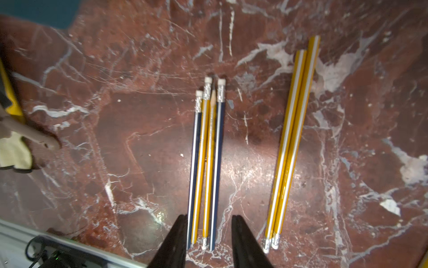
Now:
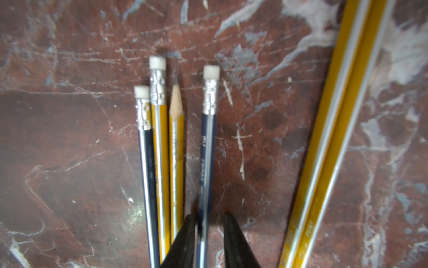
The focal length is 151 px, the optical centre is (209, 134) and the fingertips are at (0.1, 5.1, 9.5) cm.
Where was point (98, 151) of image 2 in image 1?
[169, 124]
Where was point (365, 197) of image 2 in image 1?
[321, 159]
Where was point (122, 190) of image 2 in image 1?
[178, 149]
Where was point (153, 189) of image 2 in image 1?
[197, 147]
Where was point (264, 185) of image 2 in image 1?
[259, 148]
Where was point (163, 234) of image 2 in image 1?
[199, 176]
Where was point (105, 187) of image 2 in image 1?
[169, 146]
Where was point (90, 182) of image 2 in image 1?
[161, 143]
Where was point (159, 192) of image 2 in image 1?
[200, 148]
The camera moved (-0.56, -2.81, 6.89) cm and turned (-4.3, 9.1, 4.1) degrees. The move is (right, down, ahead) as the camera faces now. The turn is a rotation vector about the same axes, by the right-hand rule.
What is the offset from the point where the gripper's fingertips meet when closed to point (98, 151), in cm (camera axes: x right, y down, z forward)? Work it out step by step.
In image 1: (169, 124)
Lens distortion: small
Corrected for the turn = (169, 124) rotated by (4.3, -9.1, -4.1) degrees = (140, 116)
Parallax in x = 140 - 98 = 42 px
Pixels from centre = 140 - 209 = -69 px
Depth = (focal length × move right - pixels from centre × move ahead) / parallax = (151 × (-0.56) - (-69) × 6.89) / 42 = (-84.56 - (-475.41)) / 42 = 390.85 / 42 = 9.3 cm
Right of the camera = (x - centre x) × depth / focal length = (98 - 209) × 9.3 / 151 = -6.8 cm
Down from the camera = (y - centre y) × depth / focal length = (151 - 134) × 9.3 / 151 = 1.0 cm
From the fingertips = (right, down, depth) - fingertips = (-6.8, 1.0, 9.3) - (0.1, 5.1, 9.5) = (-6.9, -4.1, -0.2) cm
Would the fingertips close on that exact spot? no
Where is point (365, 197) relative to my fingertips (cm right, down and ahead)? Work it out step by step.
In image 1: (321, 159)
Lens distortion: small
Corrected for the turn = (321, 159) rotated by (4.3, -9.1, -4.1) degrees = (288, 139)
Parallax in x = 288 - 365 = -77 px
Pixels from centre = 288 - 209 = 79 px
Depth = (focal length × move right - pixels from centre × move ahead) / parallax = (151 × (-0.56) - 79 × 6.89) / (-77) = (-84.56 - 544.31) / (-77) = -628.87 / (-77) = 8.2 cm
Right of the camera ≈ 8.5 cm
Down from the camera ≈ 3.2 cm
From the fingertips = (right, down, depth) - fingertips = (8.5, 3.2, 8.2) - (0.1, 5.1, 9.5) = (8.4, -1.9, -1.3) cm
Would the fingertips close on that exact spot? no
